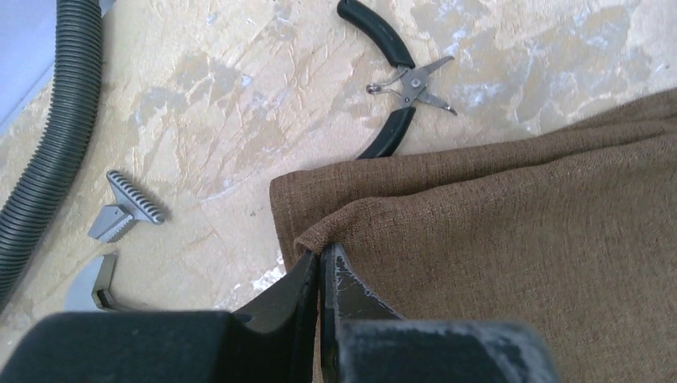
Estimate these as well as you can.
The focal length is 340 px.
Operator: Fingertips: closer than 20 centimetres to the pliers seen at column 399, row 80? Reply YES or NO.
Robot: YES
